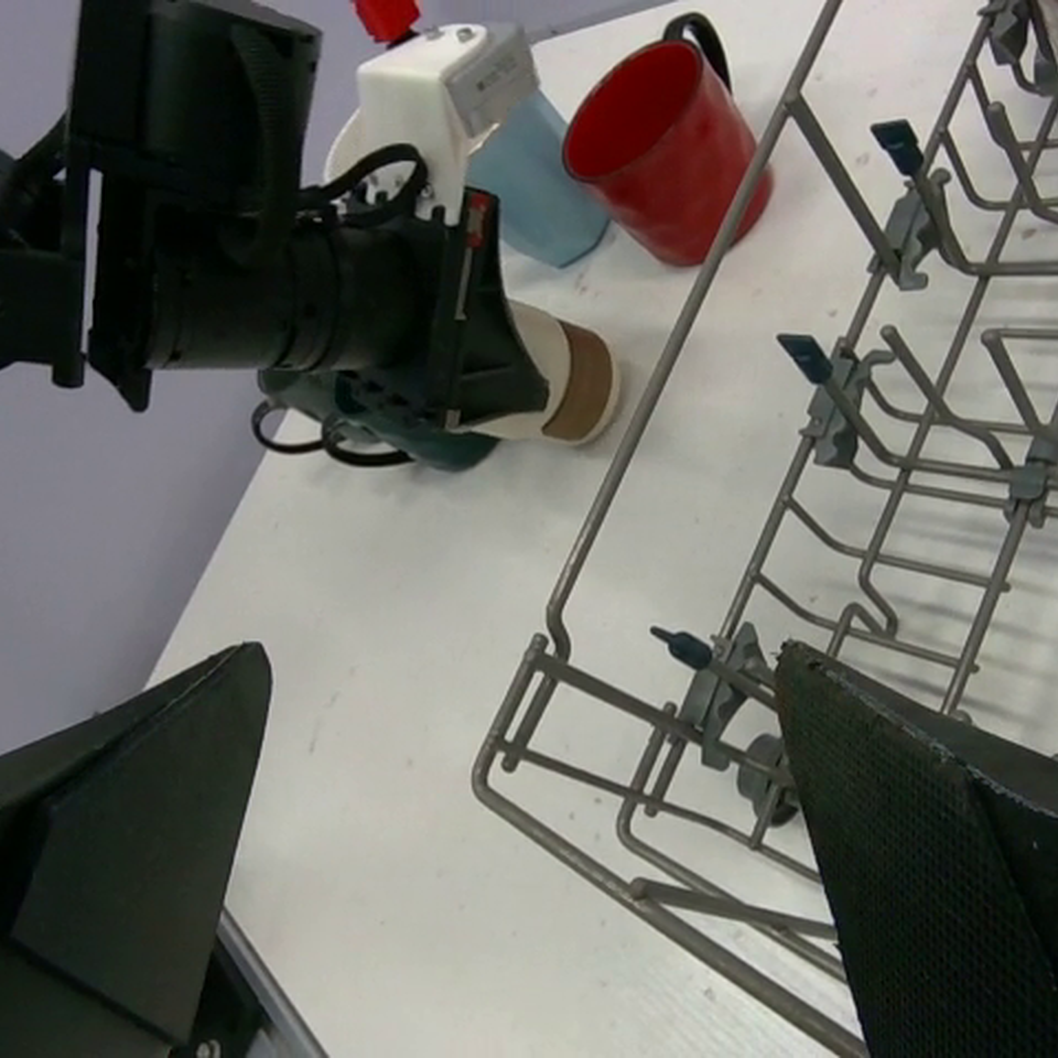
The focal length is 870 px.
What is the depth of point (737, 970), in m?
0.166
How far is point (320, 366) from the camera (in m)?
0.349
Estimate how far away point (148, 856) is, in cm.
10.4
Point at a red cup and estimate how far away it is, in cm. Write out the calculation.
Position in the image: (666, 148)
Edges: (611, 210), (731, 90)
Span in the image = √((731 - 611)² + (210 - 90)²) = 170 px
Real span ≈ 8.3 cm
Distance from the camera = focal length × real span / span in the image = 870 × 8.3 / 170 = 42.5 cm
